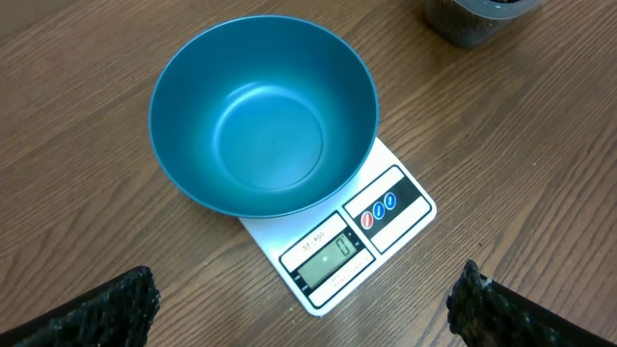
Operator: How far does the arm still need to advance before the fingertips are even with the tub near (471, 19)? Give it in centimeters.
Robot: 29.4
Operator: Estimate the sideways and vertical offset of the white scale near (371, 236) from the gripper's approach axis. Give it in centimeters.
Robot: right 5.6, then down 10.2
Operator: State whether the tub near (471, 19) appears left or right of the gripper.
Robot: right
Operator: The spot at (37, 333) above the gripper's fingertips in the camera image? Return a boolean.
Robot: false
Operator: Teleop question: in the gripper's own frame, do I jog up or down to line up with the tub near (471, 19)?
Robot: up
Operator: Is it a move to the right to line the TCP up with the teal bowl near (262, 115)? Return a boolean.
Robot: false
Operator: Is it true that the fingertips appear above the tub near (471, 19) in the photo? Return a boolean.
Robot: false
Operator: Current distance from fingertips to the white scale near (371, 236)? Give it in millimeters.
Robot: 195
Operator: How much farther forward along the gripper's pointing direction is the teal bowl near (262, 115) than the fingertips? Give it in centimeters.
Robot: 22.1
